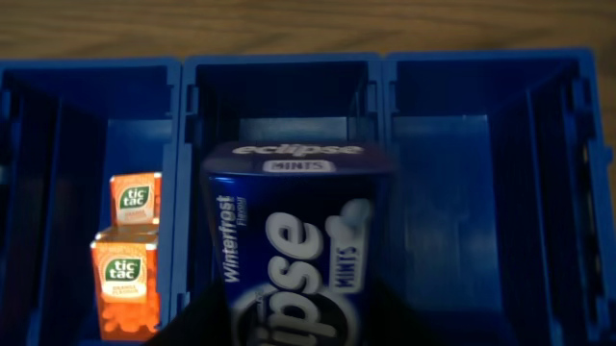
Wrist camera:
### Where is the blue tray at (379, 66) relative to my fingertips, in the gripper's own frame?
right: 3.4 cm, up: 4.8 cm, forward: 8.9 cm

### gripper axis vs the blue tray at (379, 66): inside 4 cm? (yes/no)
no

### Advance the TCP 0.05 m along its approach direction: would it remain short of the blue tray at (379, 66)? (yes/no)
yes

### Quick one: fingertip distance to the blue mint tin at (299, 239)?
4.0 cm

